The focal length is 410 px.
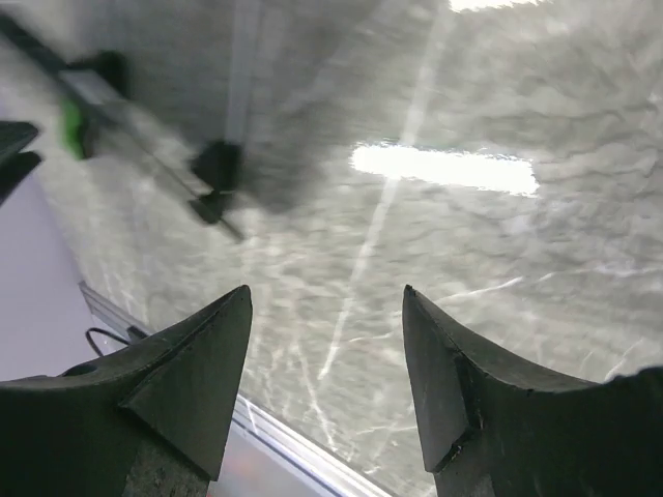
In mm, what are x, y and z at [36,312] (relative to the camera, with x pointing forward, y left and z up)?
(740, 558, -121)

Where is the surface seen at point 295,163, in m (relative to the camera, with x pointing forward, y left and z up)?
(0.268, 0.029, 0.055)

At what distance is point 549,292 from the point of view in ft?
0.646

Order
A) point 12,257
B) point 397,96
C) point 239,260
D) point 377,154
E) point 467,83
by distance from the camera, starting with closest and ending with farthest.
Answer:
point 467,83, point 397,96, point 377,154, point 239,260, point 12,257

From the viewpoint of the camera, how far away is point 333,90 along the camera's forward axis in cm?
22.5

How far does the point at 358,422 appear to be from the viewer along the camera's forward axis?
1.188 feet

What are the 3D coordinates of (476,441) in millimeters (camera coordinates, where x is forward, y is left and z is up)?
(73, -25, -35)

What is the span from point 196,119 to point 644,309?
30.9cm

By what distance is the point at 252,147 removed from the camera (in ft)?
0.948

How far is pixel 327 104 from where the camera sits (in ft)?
0.757

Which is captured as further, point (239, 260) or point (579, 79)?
point (239, 260)

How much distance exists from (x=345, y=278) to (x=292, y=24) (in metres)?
0.161

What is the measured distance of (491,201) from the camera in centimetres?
19.5

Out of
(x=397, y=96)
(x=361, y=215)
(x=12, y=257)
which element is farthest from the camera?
(x=12, y=257)

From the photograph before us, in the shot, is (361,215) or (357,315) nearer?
(361,215)

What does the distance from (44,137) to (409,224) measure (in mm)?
572

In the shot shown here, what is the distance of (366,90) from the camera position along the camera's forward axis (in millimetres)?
212

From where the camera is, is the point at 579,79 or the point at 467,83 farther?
the point at 467,83

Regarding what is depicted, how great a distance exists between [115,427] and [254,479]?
0.668 meters

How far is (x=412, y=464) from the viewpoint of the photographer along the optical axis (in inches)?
13.27

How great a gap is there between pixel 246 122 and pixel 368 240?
0.391ft

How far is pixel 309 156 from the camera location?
0.258 meters

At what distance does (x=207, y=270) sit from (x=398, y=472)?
263 millimetres
